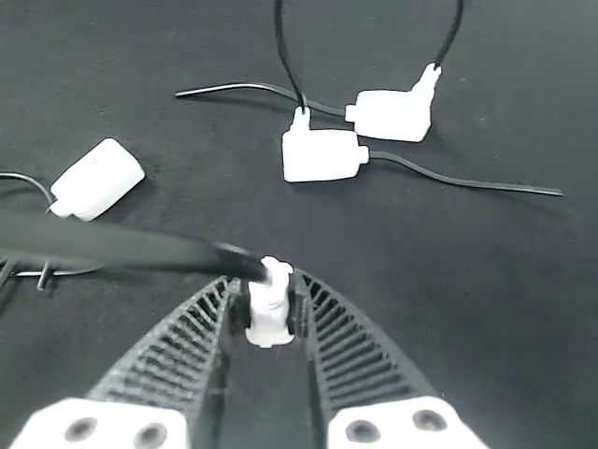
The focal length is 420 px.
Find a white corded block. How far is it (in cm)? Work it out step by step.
Pixel: (383, 114)
Endpoints: (392, 91), (412, 141)
Span in the image = √((412 − 392)² + (141 − 91)²) = 54 px
Actual span ≈ 3.6 cm
Distance = focal length × actual span / span in the image = 420 × 3.6 / 54 = 28.0 cm
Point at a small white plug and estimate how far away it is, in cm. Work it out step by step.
Pixel: (316, 154)
Endpoints: (282, 144), (358, 144)
Span in the image = 358 − 282 = 76 px
Actual span ≈ 4.9 cm
Distance = focal length × actual span / span in the image = 420 × 4.9 / 76 = 27.1 cm
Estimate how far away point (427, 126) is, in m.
0.287
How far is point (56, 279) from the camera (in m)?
0.254
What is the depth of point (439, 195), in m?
0.275
